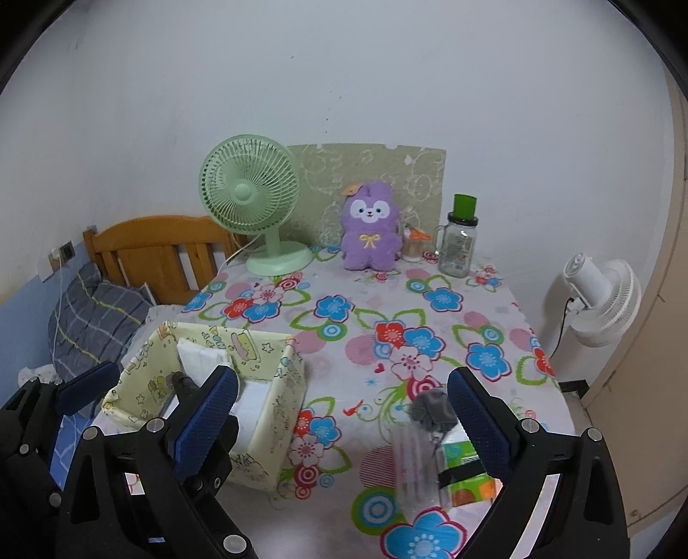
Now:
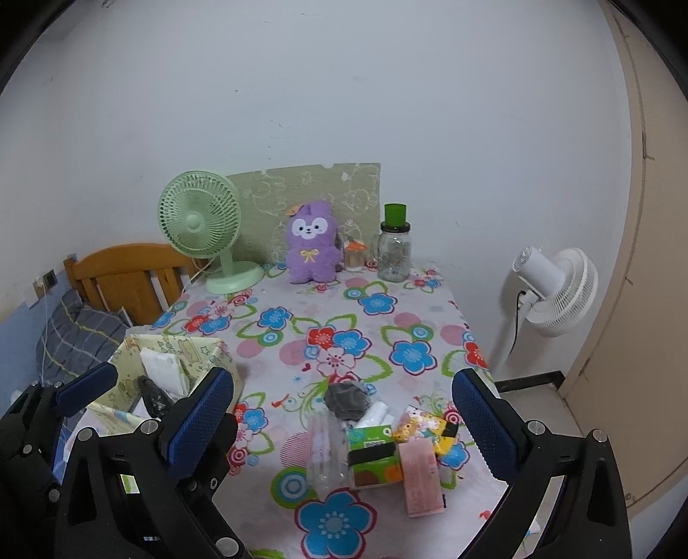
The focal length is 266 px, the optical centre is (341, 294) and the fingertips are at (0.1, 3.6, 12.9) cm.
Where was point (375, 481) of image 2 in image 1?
[471, 500]
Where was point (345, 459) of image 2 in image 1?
[436, 476]
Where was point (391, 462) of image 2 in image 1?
[485, 478]
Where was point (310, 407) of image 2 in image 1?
[390, 416]
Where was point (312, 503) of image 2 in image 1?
[400, 527]
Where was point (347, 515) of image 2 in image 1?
[437, 536]
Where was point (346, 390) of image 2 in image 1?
[438, 399]
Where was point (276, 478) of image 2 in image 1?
[356, 502]
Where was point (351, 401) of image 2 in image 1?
[444, 413]
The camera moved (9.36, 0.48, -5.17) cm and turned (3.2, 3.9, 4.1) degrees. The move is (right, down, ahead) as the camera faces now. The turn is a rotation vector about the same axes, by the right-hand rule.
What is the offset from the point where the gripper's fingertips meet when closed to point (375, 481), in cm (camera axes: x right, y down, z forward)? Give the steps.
Same point in image 1: (471, 500)
Lens distortion: too large to triangulate
Estimated depth ≈ 22.4 cm
Right of the camera ≈ 3.5 cm
Down from the camera ≈ 19.4 cm
Offset = (right, down, depth) − fingertips = (3.5, 19.4, 22.4) − (0.1, 3.6, 12.9) = (3.4, 15.8, 9.5) cm
Between the fingers? no
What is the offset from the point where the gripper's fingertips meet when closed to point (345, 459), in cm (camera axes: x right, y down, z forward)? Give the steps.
Same point in image 1: (436, 476)
Lens distortion: too large to triangulate
Estimated depth ≈ 26.5 cm
Right of the camera ≈ 0.5 cm
Down from the camera ≈ 19.0 cm
Offset = (right, down, depth) − fingertips = (0.5, 19.0, 26.5) − (0.1, 3.6, 12.9) = (0.4, 15.4, 13.6) cm
Between the fingers? no
